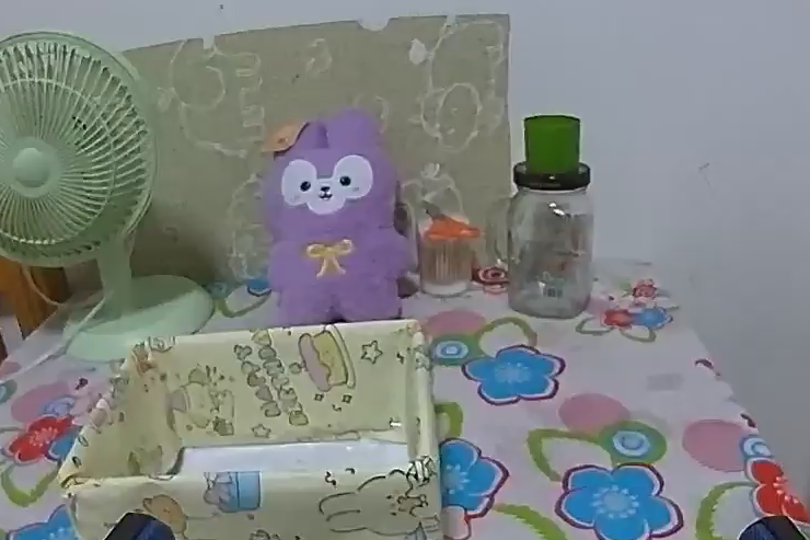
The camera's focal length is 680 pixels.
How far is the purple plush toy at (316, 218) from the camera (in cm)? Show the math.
True size ≈ 12.7 cm
Opposite edges: (265, 223), (394, 211)
Size in pixels = √((394 - 265)² + (223 - 211)²) = 130 px
Depth = focal length · true size / size in pixels = 680 · 12.7 / 130 = 66.4 cm
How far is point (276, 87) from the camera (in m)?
0.670
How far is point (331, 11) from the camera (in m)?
0.636
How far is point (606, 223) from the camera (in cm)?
74.7
